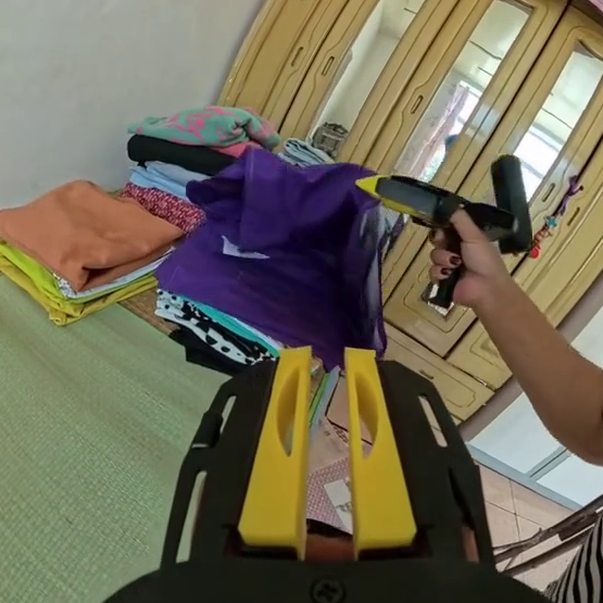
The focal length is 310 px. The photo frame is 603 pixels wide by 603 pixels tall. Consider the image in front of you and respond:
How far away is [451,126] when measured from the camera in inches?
35.73

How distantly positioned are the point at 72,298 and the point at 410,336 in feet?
3.702

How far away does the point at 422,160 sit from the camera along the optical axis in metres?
0.985

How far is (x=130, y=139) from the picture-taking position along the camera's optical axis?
73.9 centimetres

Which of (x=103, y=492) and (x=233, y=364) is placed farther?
(x=233, y=364)

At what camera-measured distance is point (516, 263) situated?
3.075 ft

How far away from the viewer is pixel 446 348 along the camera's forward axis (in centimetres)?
115.7

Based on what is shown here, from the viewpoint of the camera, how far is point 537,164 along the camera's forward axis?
83.3 cm

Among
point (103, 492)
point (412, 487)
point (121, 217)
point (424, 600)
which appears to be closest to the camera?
point (424, 600)

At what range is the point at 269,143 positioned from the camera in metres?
0.886

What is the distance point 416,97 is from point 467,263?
932 mm

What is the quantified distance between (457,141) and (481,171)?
12.9 centimetres

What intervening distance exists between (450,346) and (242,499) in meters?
1.257

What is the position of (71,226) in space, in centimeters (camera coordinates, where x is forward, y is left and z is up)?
(46.0, 40.7, 15.1)

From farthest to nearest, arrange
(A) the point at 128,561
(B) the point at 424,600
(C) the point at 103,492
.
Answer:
(C) the point at 103,492, (A) the point at 128,561, (B) the point at 424,600

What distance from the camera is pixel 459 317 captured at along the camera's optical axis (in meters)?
1.106

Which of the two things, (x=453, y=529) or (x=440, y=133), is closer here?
(x=453, y=529)

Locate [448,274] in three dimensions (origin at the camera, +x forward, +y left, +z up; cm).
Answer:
(30.1, -15.3, 3.3)

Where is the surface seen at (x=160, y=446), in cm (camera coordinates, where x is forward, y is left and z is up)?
(33.6, 18.4, -17.4)

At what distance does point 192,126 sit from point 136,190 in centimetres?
23.3

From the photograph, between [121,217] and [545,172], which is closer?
[121,217]

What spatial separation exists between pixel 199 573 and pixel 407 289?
46.46 inches

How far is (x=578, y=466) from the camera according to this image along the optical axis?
99.7 centimetres
